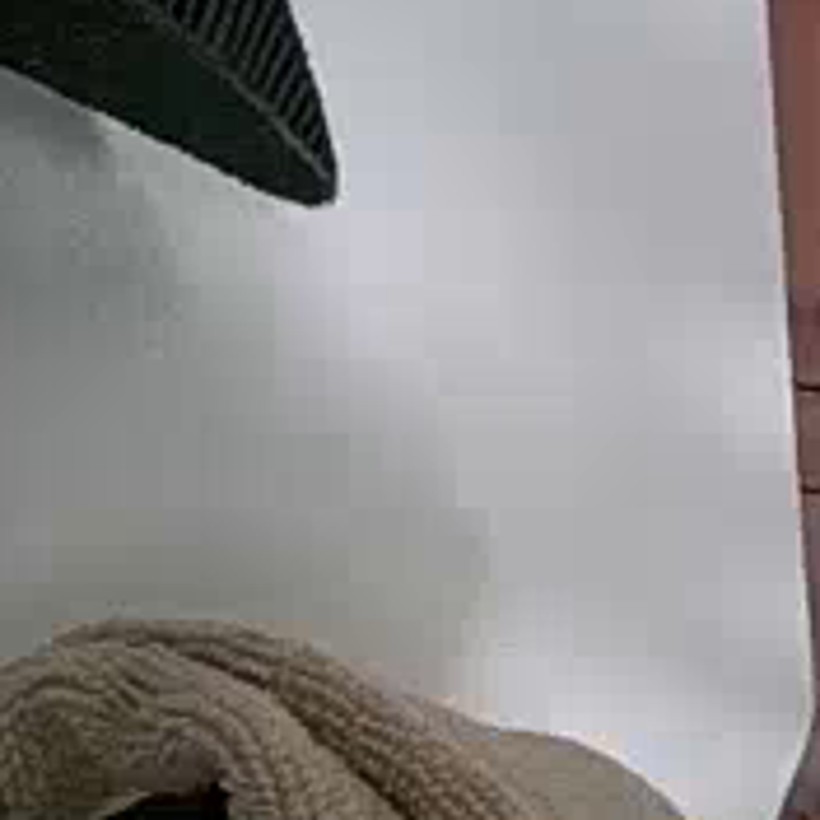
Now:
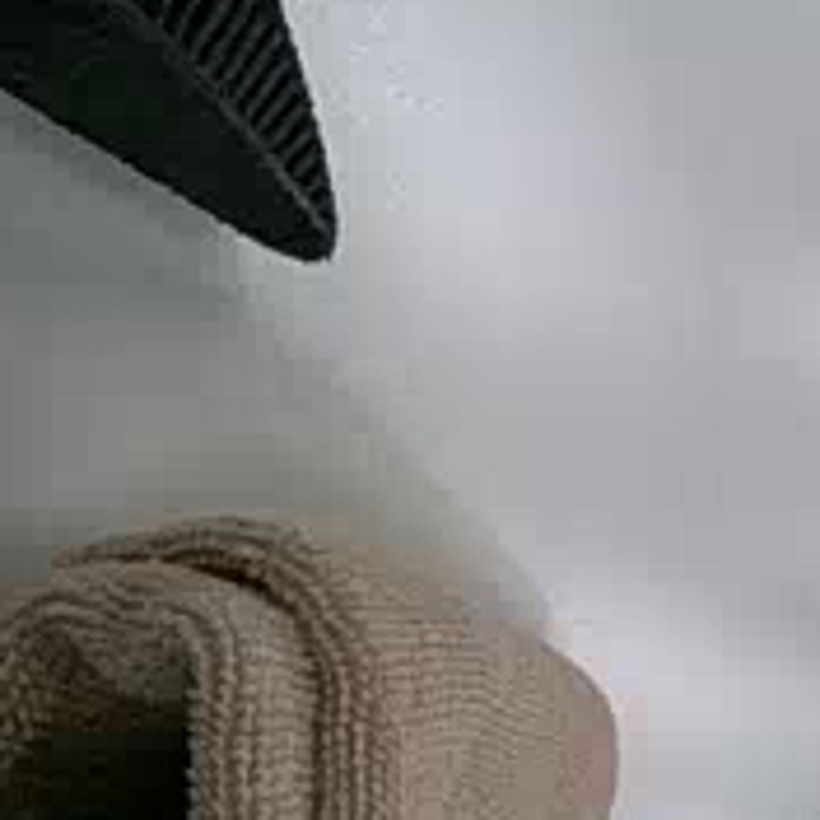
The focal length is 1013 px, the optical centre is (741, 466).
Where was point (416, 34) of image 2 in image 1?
hidden
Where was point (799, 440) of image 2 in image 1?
[706, 482]
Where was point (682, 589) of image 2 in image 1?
[602, 632]
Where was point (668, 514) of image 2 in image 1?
[584, 558]
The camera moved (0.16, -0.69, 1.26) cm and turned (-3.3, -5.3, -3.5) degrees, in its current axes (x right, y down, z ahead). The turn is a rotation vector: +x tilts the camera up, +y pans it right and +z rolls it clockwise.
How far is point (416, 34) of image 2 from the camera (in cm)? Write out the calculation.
In image 1: hidden, so can't triangulate
Depth by eye ≈ 17.4 cm
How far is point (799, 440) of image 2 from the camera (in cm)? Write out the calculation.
In image 1: (706, 482)
Lens distortion: small
Without the rotation = (706, 482) rotated by (3.3, 5.3, 3.5) degrees = (801, 424)
Shift in y = 424 - 440 = -16 px
Pixels from centre = 424 - 466 = -42 px
Depth = (focal length × move down - pixels from centre × move ahead) / shift = (1013 × (-0.69) - (-42) × 1.26) / (-16) = (-698.97 - (-52.92)) / (-16) = -646.05 / (-16) = 40.4 cm
